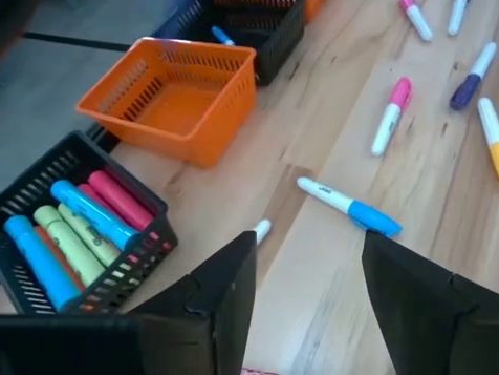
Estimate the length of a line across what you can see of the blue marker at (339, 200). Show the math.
Actual span ≈ 8.7 cm
Edges: (298, 177), (397, 234)
Apparent span = √((397 - 298)² + (234 - 177)²) = 114 px
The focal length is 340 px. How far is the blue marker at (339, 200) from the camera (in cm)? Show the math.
Distance from the camera = focal length · actual span / apparent span = 340 · 8.7 / 114 = 25.9 cm
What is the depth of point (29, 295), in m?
0.23
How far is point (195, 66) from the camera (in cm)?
35.2
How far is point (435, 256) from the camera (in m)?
0.22
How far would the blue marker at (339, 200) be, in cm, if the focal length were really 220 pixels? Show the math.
Distance from the camera = focal length · actual span / apparent span = 220 · 8.7 / 114 = 16.8 cm
